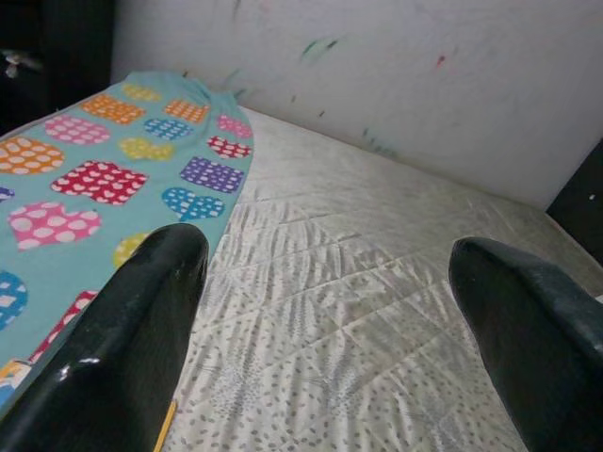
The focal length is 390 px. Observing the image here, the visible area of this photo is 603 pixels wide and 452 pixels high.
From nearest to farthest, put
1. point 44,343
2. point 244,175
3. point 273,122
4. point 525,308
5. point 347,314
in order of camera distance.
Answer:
point 525,308
point 44,343
point 347,314
point 244,175
point 273,122

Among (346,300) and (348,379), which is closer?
(348,379)

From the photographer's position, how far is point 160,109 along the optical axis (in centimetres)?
109.1

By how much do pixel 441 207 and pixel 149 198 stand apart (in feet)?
2.966

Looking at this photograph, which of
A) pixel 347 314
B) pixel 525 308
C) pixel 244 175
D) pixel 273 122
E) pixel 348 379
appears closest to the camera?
pixel 525 308

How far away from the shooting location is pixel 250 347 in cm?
54.4

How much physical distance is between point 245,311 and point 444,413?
1.086 ft

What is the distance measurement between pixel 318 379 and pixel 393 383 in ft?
0.397

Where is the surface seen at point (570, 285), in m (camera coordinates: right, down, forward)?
(0.048, 0.010, 0.069)

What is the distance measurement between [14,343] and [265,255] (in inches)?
15.59

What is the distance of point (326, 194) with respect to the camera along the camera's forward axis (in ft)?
3.404

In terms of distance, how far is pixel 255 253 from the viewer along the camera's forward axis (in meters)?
0.721

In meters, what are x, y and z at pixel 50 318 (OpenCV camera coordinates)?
(-0.319, 0.114, 0.479)

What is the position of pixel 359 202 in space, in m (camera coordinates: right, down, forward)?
(0.152, -0.068, 1.063)

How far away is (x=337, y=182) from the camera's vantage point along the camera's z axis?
1130 mm

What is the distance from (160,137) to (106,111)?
0.522 feet

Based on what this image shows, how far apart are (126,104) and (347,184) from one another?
657 mm

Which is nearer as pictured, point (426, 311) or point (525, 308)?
point (525, 308)

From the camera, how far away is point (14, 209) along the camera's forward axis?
607mm

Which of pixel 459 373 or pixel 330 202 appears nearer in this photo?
pixel 459 373

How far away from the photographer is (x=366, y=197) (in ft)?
3.638

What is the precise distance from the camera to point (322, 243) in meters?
0.829

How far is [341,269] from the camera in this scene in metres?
0.772
